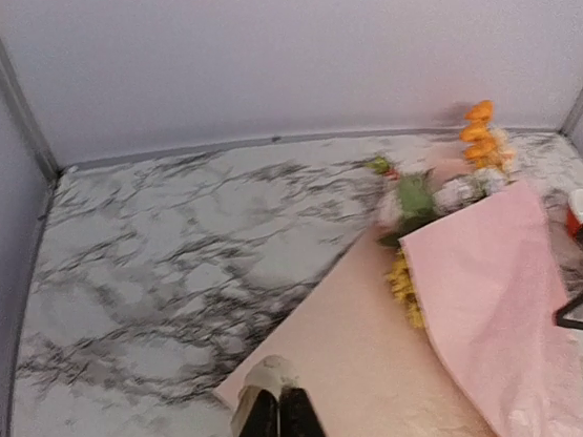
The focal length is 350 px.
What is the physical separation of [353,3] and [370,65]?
11.5 cm

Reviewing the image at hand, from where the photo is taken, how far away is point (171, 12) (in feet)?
1.388

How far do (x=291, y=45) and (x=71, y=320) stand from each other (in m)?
0.500

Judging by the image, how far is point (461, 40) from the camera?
524mm

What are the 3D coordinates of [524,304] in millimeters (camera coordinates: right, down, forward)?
(281, 102, 355)

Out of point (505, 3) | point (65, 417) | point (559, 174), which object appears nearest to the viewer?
point (65, 417)

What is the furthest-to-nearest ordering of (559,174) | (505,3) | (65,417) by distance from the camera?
(559,174) > (505,3) > (65,417)

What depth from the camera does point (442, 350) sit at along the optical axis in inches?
13.41

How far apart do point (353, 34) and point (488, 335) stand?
464 mm

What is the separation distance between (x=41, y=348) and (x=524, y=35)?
944 millimetres

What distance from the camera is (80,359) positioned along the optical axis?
35.2 cm

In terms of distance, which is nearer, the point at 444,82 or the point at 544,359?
the point at 544,359

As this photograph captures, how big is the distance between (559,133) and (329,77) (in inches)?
26.80

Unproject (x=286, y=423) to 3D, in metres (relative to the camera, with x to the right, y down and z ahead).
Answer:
(-0.001, 0.049, 0.075)

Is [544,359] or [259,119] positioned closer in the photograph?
[544,359]

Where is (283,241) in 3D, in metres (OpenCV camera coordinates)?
(-0.011, 0.030, 0.475)

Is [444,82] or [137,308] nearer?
[137,308]

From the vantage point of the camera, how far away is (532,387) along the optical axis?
28.5cm

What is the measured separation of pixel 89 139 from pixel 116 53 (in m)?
0.177

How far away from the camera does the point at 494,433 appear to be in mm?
310

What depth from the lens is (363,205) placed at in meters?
0.521

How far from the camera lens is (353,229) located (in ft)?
1.614

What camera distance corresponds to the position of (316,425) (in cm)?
7.1
